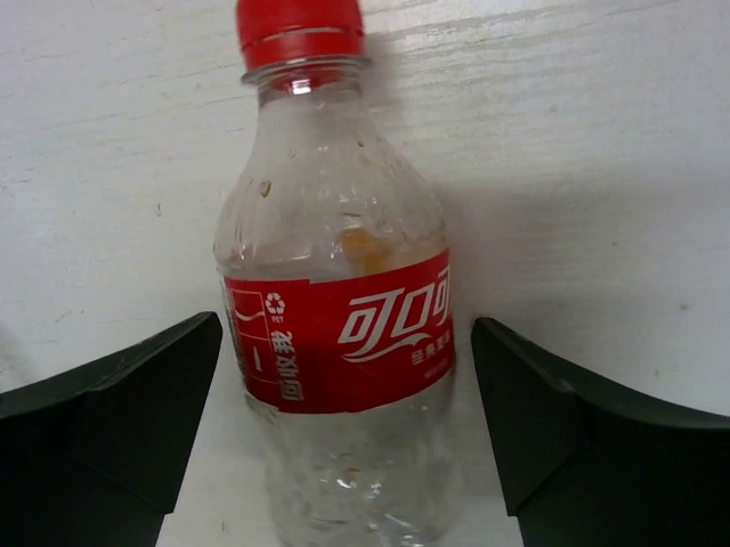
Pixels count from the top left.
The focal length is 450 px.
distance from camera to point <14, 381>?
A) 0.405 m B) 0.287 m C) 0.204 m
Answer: C
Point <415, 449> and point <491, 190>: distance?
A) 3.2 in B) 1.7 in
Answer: A
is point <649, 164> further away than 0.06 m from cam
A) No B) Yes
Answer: B
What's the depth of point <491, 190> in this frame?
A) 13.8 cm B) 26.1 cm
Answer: A
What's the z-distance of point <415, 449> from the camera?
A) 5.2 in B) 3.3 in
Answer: A
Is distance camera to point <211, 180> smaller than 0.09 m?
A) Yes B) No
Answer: B
